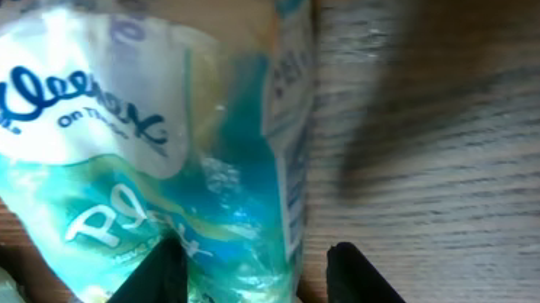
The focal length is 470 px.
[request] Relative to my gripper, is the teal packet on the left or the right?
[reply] Left.
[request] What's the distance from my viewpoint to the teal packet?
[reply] 67 millimeters.
